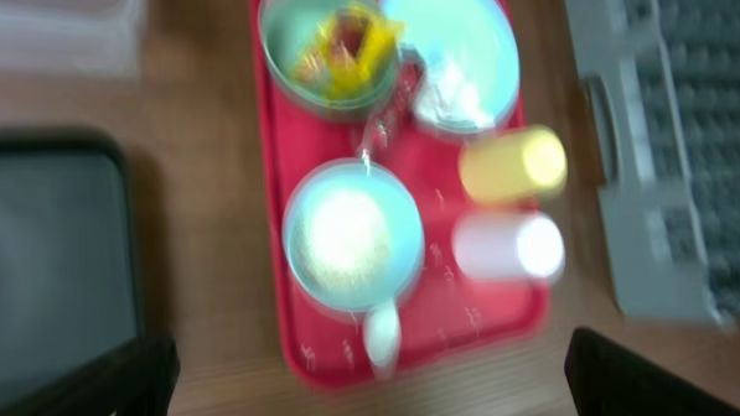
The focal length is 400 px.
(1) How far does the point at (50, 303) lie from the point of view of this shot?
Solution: From the viewpoint of this photo, the point at (50, 303) is 0.274m away.
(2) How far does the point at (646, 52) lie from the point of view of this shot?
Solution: From the viewpoint of this photo, the point at (646, 52) is 0.461m away.
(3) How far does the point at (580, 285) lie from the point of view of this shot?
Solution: From the viewpoint of this photo, the point at (580, 285) is 0.492m away.
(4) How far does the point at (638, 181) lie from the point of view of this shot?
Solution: From the viewpoint of this photo, the point at (638, 181) is 0.481m away.
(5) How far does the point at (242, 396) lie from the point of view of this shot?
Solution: From the viewpoint of this photo, the point at (242, 396) is 0.321m away.
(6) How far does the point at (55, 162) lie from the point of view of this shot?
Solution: From the viewpoint of this photo, the point at (55, 162) is 0.283m away.
